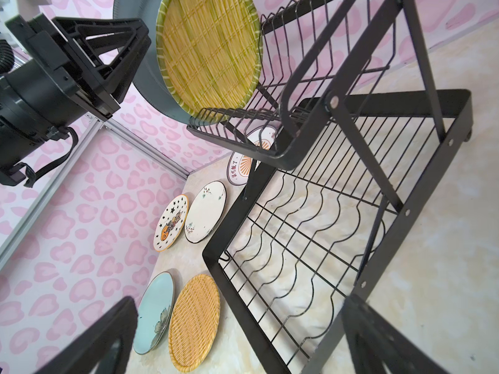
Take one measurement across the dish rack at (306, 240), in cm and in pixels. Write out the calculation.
Physical size ≈ 28.3 cm
Opposite edges: (215, 108), (410, 229)
Apparent size = √((410 - 215)² + (229 - 108)²) = 229 px
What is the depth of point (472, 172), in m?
0.264
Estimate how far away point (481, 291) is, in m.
0.216
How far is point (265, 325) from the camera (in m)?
0.348
